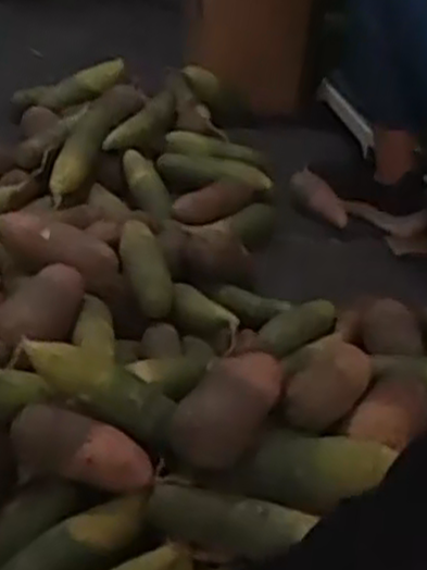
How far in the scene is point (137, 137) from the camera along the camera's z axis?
57.26 inches

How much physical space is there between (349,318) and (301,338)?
151 millimetres

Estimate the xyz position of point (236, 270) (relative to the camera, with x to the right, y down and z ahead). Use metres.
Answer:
(0.035, -0.022, 1.317)

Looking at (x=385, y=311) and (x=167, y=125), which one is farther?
(x=167, y=125)

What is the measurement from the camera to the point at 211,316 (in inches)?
42.61

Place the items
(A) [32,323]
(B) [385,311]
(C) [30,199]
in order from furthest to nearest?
(C) [30,199], (B) [385,311], (A) [32,323]

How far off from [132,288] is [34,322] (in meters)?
0.206

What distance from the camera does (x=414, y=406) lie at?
0.921 m

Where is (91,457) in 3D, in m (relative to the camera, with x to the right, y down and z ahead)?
(-0.116, 0.165, 0.803)

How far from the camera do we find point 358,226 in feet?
4.851

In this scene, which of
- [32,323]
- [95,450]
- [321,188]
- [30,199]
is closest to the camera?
[95,450]

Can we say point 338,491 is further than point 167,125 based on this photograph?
No

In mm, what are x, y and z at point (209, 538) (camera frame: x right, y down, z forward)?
(-4, 240, 794)

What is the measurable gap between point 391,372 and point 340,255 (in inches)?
19.83

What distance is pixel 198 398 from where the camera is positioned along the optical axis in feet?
2.684

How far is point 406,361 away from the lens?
3.262 feet

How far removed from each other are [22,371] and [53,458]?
0.370 feet

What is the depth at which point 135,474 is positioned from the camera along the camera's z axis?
81.0 cm

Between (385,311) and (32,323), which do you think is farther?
(385,311)

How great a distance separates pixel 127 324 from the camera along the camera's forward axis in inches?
44.38

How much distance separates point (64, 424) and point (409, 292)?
0.769m

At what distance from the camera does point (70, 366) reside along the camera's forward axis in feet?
2.724

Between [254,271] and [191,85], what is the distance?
1.669 ft
